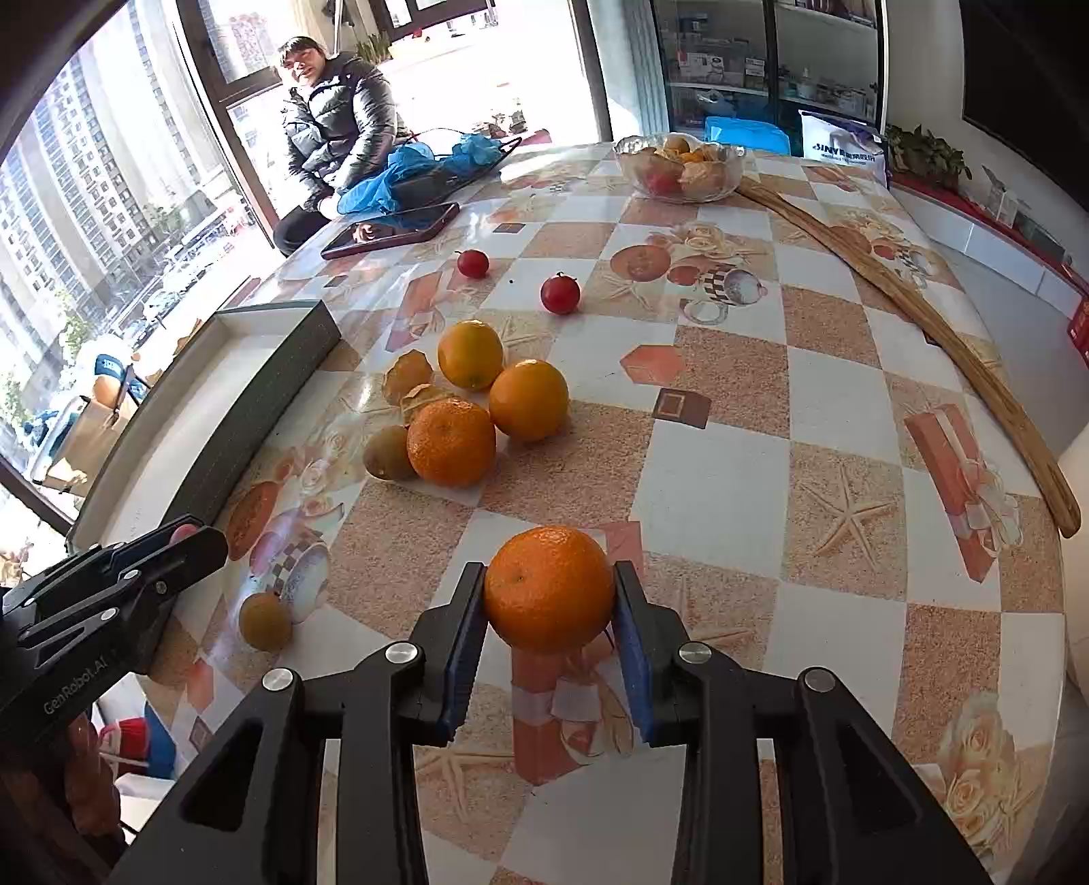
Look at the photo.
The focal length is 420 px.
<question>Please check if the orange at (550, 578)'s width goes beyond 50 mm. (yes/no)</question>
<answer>no</answer>
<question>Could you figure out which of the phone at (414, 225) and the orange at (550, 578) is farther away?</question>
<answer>The phone is the farther one.</answer>
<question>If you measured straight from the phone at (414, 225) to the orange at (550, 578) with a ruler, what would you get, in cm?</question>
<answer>It's about 39.9 cm.</answer>
